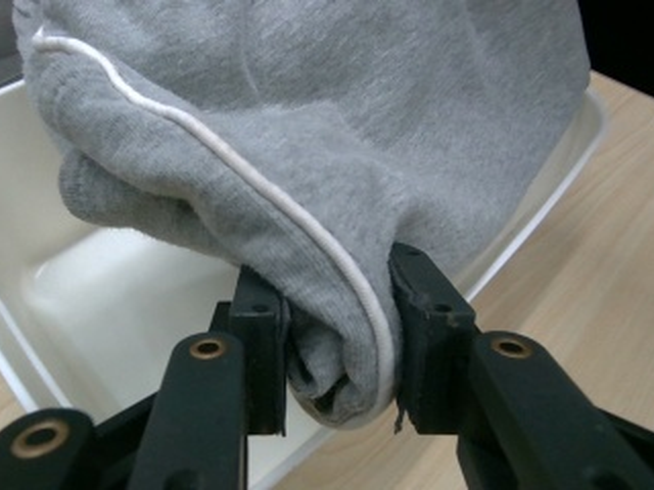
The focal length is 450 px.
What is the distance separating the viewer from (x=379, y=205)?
3.81 inches

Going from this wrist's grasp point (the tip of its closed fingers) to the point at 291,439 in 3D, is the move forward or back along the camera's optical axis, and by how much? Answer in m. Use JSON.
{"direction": "forward", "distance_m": 0.091}

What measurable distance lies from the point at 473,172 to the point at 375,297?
8.0 centimetres

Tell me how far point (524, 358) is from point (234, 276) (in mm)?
203

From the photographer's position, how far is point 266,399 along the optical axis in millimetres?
76

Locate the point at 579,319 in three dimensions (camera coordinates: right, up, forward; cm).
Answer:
(14.5, -4.3, 26.5)

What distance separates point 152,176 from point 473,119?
0.117 metres

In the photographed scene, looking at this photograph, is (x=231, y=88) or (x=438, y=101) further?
(x=438, y=101)

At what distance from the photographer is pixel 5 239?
21.6 centimetres

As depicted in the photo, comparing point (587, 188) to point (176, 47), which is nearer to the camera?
point (176, 47)

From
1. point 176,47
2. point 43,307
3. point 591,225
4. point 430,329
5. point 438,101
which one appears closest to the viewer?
point 430,329

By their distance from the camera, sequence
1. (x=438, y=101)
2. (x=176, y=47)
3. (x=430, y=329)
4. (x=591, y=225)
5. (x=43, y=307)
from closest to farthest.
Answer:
(x=430, y=329), (x=176, y=47), (x=438, y=101), (x=43, y=307), (x=591, y=225)

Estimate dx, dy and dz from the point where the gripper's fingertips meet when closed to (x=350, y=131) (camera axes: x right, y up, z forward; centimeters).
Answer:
(0.5, 3.9, 0.8)

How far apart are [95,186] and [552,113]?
168 mm

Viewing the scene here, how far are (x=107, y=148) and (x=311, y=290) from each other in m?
0.047

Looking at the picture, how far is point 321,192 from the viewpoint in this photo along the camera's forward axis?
0.086m

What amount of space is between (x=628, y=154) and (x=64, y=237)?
0.410m

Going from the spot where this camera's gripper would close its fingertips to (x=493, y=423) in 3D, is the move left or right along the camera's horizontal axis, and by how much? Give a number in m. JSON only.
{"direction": "right", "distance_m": 0.020}

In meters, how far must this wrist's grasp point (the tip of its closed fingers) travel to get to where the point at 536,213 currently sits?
0.104

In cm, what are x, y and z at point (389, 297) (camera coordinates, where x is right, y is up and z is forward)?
(1.2, -1.0, 8.6)

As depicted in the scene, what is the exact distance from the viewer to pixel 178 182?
0.079 m

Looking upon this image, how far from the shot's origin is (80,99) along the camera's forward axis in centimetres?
8.1

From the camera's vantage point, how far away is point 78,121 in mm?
81

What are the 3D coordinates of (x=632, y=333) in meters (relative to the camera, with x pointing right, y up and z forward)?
(0.173, -0.051, 0.264)

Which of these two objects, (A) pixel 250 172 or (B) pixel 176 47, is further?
(B) pixel 176 47

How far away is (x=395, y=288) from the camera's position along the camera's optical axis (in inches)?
3.44

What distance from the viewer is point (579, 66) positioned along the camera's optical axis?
182mm
